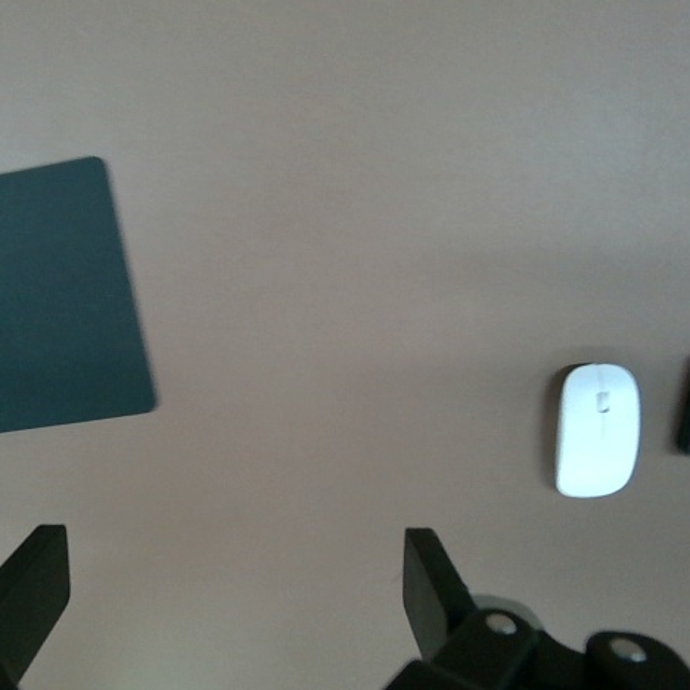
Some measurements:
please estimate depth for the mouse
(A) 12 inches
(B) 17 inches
B
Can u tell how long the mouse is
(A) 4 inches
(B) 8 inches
A
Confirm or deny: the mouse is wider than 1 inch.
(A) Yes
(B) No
A
